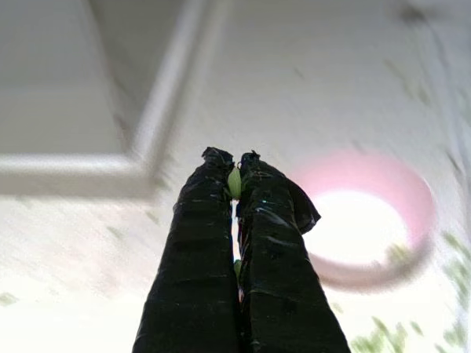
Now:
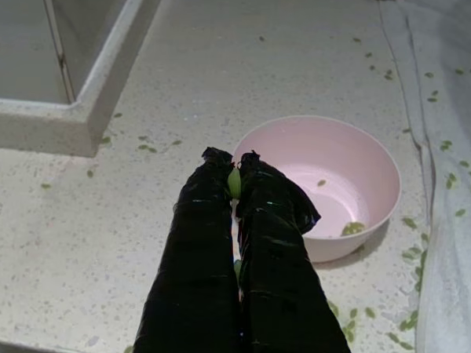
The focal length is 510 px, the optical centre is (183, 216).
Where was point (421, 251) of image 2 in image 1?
[464, 269]
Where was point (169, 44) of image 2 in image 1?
[213, 88]
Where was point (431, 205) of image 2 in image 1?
[470, 220]
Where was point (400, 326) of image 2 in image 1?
[445, 337]
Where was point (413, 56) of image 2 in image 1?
[446, 76]
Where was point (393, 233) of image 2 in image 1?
[436, 251]
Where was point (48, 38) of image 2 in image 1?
[107, 105]
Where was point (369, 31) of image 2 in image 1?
[402, 56]
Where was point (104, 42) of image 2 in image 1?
[154, 97]
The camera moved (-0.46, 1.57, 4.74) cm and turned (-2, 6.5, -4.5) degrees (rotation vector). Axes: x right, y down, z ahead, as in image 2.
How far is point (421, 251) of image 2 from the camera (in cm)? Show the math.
In image 1: (464, 269)
Lens distortion: small
Without the rotation = (464, 269) rotated by (2, -6.5, 4.5) degrees = (388, 267)
Disparity in x = 388 - 421 = -33 px
Pixels from centre = 388 - 183 = 205 px
Depth = (focal length · move right - pixels from centre · move ahead) / disparity = (510 · (-0.46) - 205 · 4.74) / (-33) = (-234.6 - 971.7) / (-33) = -1206.3 / (-33) = 36.6 cm
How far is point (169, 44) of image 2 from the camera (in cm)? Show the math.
In image 1: (213, 88)
Lens distortion: small
Without the rotation = (213, 88) rotated by (2, -6.5, 4.5) degrees = (166, 70)
Disparity in y = 70 - 44 = 26 px
Pixels from centre = 70 - 216 = -146 px
Depth = (focal length · move down - pixels from centre · move ahead) / disparity = (510 · 1.57 - (-146) · 4.74) / 26 = (800.7 - (-692.04)) / 26 = 1492.74 / 26 = 57.4 cm
